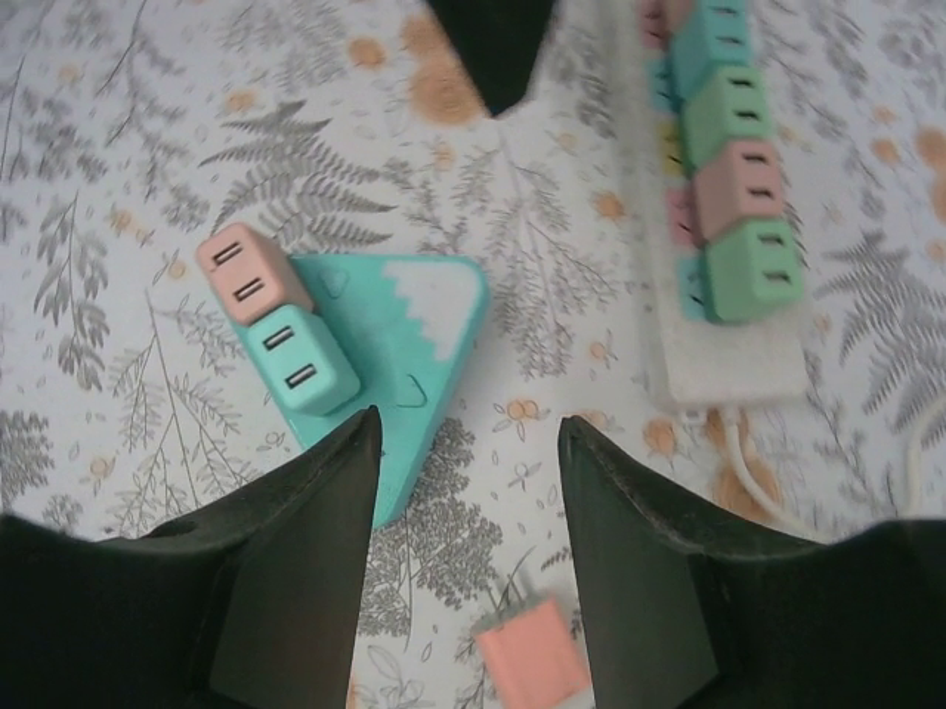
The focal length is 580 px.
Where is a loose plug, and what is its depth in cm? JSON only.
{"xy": [535, 656], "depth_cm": 26.1}
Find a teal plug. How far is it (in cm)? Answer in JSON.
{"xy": [302, 367], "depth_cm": 22.7}
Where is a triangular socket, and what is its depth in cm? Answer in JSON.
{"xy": [422, 318], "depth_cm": 27.3}
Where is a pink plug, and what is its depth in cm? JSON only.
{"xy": [249, 271], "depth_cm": 23.4}
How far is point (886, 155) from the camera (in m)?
0.381
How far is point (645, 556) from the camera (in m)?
0.074
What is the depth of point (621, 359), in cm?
32.7
